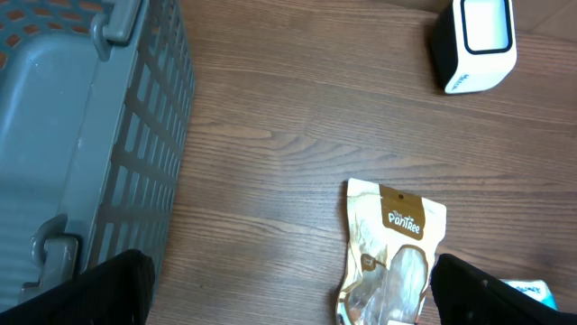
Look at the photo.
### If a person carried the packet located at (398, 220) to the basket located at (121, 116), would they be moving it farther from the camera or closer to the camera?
closer

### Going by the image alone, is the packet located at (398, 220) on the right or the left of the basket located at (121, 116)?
right

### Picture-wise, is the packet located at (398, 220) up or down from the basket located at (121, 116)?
down

